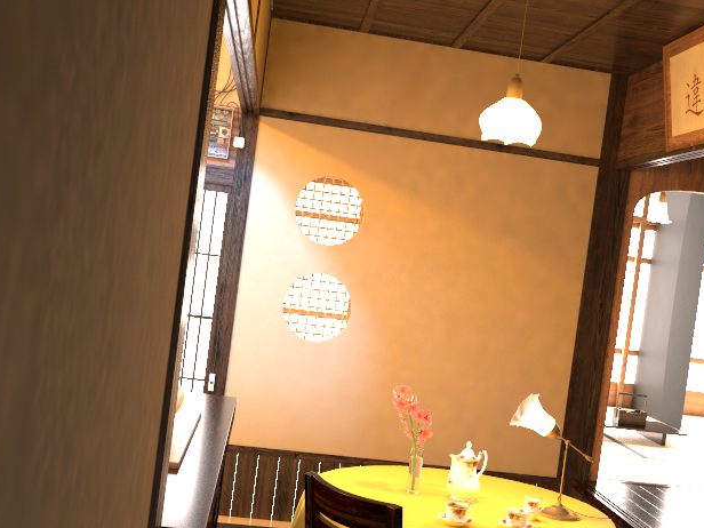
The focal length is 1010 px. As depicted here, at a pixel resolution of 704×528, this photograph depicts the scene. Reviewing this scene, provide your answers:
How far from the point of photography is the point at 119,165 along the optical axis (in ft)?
4.07

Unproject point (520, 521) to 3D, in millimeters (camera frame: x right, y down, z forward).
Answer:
(651, 997, 3855)

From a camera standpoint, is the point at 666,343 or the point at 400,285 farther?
the point at 666,343

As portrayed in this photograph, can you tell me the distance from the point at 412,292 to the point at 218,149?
145 centimetres

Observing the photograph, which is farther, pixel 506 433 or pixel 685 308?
pixel 685 308

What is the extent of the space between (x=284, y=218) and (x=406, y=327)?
3.30ft

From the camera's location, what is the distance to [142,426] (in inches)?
73.5

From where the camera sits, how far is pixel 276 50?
20.3ft

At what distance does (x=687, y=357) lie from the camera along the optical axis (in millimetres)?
9472

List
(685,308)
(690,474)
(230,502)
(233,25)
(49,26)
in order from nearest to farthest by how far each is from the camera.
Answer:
(49,26) < (233,25) < (230,502) < (690,474) < (685,308)

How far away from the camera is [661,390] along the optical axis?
32.8ft

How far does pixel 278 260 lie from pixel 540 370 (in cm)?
179

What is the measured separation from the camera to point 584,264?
6365 millimetres

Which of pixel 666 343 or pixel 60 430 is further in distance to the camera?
pixel 666 343

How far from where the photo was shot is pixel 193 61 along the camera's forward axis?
1.98 m

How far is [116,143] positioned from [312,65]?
16.8 feet

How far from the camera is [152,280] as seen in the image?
68.5 inches

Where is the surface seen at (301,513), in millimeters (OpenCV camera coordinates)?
(-207, 1022, 4137)

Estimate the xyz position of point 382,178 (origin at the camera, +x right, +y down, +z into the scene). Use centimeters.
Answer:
(19, -52, 626)

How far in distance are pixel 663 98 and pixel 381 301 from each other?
2057mm

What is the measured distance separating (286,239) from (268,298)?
38 centimetres

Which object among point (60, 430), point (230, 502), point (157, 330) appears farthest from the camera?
point (230, 502)

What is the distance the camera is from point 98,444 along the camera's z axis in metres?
1.35
